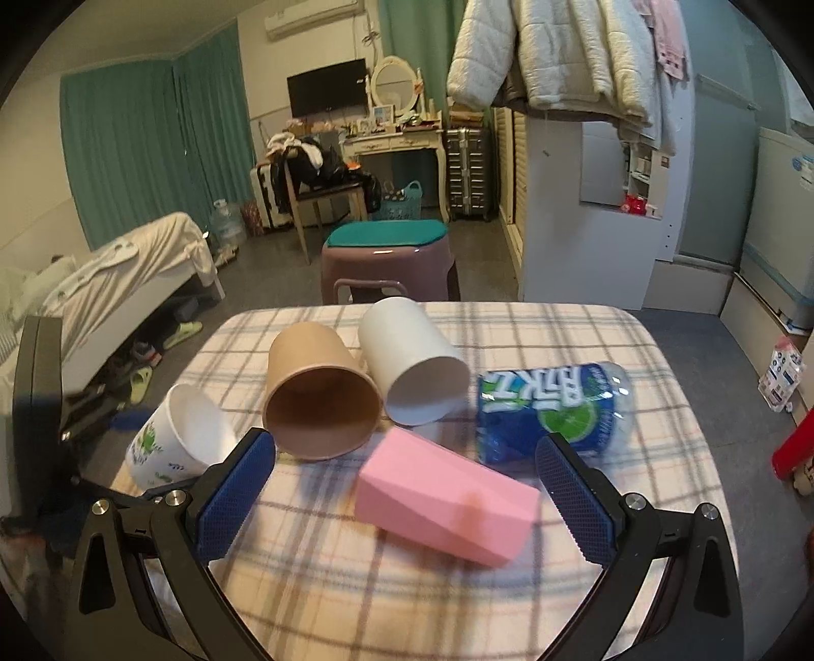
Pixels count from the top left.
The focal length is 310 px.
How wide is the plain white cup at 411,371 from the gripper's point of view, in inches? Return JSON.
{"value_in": 2.5}
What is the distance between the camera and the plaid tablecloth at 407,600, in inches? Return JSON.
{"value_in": 5.6}
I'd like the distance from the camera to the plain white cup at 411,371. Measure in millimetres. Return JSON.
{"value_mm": 217}
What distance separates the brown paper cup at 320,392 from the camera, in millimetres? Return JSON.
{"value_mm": 285}
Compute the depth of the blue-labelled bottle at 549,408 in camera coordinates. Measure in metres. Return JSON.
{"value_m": 0.173}
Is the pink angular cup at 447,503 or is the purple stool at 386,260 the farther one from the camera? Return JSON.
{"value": "purple stool"}
